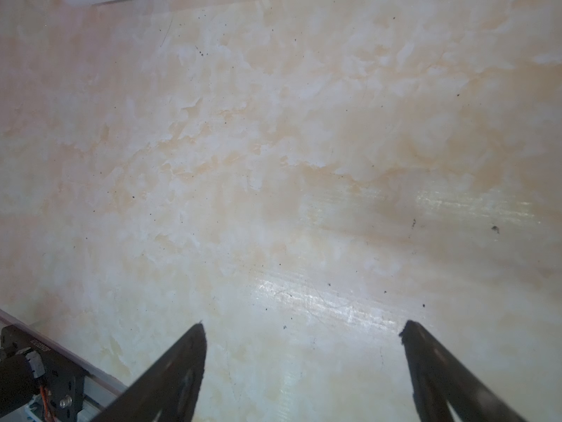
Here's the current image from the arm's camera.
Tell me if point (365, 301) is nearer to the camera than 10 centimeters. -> no
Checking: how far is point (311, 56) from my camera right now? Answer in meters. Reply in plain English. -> From the viewpoint of this photo, point (311, 56) is 0.181 meters away.
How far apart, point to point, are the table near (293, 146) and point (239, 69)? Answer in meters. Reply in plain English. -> The table near (293, 146) and point (239, 69) are 0.086 meters apart.
